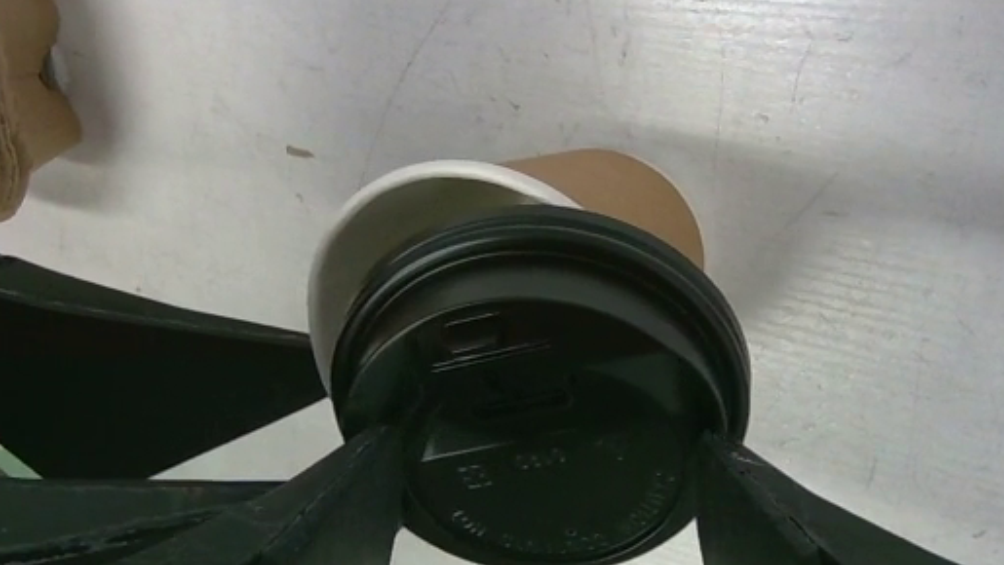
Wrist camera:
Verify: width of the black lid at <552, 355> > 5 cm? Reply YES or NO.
YES.
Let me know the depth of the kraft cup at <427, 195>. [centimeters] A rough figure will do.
16 cm.
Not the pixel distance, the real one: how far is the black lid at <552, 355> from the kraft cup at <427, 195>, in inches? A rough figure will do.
Close to 2 in.
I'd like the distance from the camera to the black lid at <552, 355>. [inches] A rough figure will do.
Estimated at 5 in.
